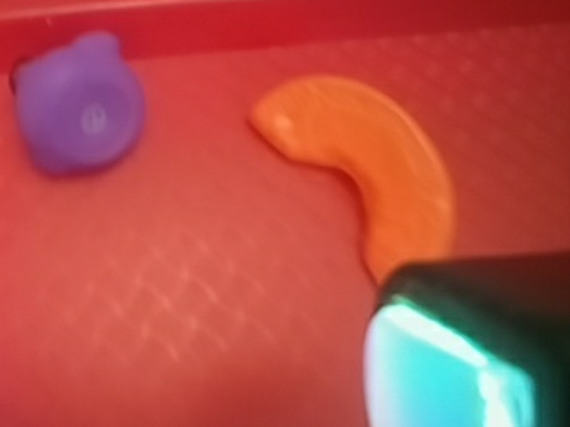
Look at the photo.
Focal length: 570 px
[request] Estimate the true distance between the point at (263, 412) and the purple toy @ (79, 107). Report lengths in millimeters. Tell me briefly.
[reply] 83 mm or so.
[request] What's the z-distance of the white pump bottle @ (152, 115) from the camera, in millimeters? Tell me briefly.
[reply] I can't answer that: there isn't a white pump bottle in the photo.
